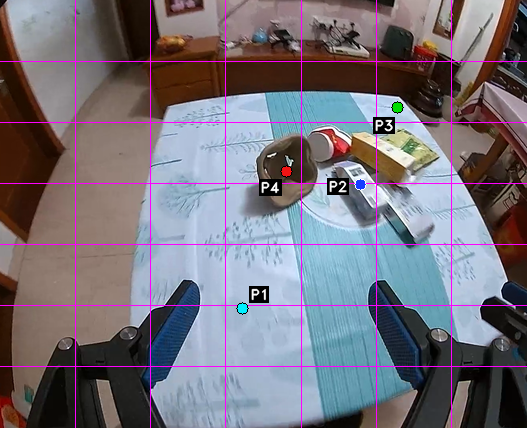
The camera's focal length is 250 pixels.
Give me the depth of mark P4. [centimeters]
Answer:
40.3
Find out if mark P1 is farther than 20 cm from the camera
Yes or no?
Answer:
yes
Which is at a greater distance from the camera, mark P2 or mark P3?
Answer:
mark P3
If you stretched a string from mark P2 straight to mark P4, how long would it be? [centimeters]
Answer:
12.3
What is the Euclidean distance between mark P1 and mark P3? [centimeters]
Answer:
62.4
